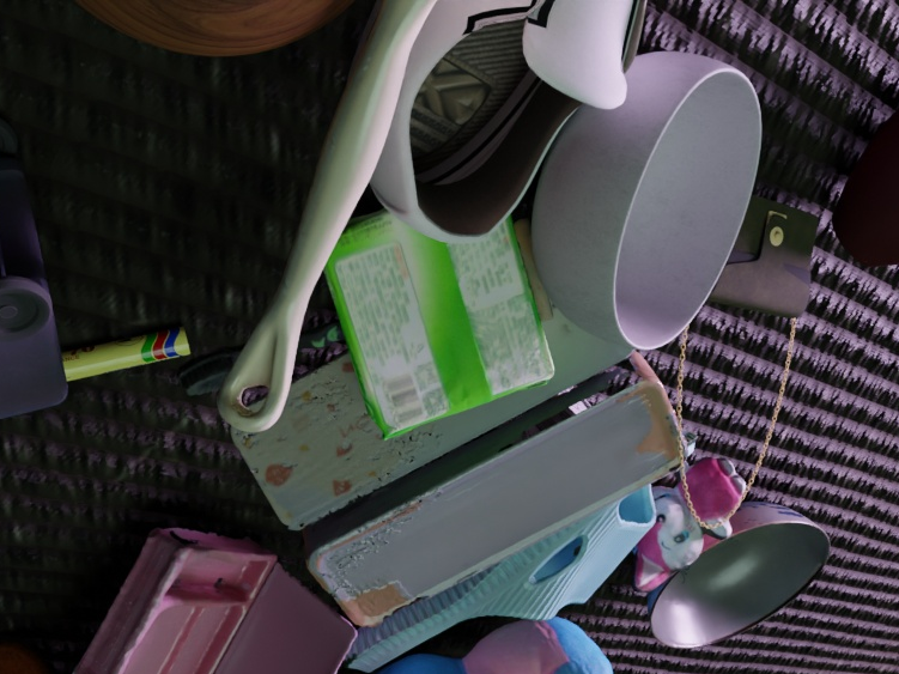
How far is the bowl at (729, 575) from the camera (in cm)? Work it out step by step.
Opposite edges: (669, 646), (803, 515)
Physical size across the line of sight ≈ 14.1 cm
Apparent size = √((803 - 669)² + (646 - 515)²) = 187 px
Focal length ≈ 1100 px
Depth = focal length × physical size / apparent size = 1100 × 14.1 / 187 = 82.9 cm
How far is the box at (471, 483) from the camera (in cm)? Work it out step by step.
Opposite edges: (318, 584), (667, 402)
Physical size across the line of sight ≈ 21.3 cm
Apparent size = √((667 - 318)² + (584 - 402)²) = 394 px
Depth = focal length × physical size / apparent size = 1100 × 21.3 / 394 = 59.5 cm
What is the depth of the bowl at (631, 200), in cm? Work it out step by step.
Opposite edges: (701, 55), (588, 334)
Physical size across the line of sight ≈ 13.9 cm
Apparent size = √((701 - 588)² + (334 - 55)²) = 301 px
Depth = focal length × physical size / apparent size = 1100 × 13.9 / 301 = 50.8 cm
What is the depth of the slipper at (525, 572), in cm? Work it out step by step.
Opposite edges: (348, 668), (657, 512)
Physical size across the line of sight ≈ 22.2 cm
Apparent size = √((657 - 348)² + (668 - 512)²) = 346 px
Depth = focal length × physical size / apparent size = 1100 × 22.2 / 346 = 70.6 cm
